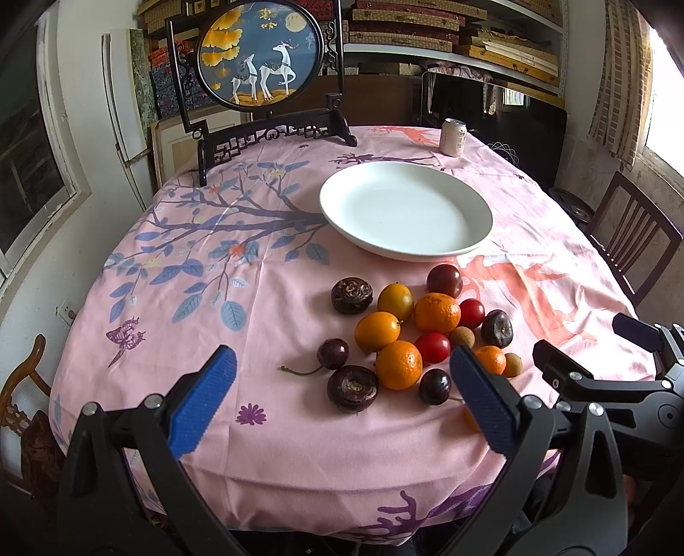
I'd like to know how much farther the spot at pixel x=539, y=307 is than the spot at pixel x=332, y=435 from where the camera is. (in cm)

7.8

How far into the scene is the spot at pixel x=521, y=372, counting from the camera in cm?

19.8

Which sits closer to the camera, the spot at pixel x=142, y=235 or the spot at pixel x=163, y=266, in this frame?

spot at pixel x=163, y=266

